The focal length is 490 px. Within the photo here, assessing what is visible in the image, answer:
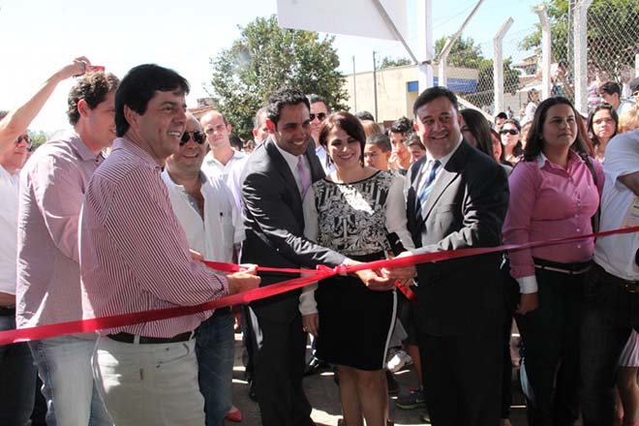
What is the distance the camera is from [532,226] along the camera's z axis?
3148mm

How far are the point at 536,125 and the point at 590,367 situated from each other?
62.5 inches

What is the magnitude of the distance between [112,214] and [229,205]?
66.1 inches

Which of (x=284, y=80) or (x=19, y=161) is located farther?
(x=284, y=80)

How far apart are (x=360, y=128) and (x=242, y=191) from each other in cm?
87

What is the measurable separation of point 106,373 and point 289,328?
1.30 meters

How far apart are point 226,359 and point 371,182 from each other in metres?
1.48

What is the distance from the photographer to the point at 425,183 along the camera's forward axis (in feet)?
9.91

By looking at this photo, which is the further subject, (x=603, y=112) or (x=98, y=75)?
(x=603, y=112)

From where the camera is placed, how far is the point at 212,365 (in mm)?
3135

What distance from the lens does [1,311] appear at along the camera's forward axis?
287 cm

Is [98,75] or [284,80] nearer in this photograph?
[98,75]

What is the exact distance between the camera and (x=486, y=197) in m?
2.75

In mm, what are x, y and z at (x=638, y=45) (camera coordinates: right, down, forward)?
(4114, -2154, 6266)

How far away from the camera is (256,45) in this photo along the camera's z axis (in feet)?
137

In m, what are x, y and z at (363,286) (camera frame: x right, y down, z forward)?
(0.27, 0.45, 2.96)

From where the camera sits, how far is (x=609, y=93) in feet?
21.2

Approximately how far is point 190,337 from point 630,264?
100 inches

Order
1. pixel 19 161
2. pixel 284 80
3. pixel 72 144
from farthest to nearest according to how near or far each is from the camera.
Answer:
1. pixel 284 80
2. pixel 19 161
3. pixel 72 144

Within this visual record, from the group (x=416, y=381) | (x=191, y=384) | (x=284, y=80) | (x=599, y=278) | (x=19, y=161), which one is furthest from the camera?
(x=284, y=80)

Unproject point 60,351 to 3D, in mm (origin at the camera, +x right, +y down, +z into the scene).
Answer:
(-1340, 719, 2514)

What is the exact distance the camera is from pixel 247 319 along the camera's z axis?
3340mm

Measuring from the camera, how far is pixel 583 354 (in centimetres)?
306
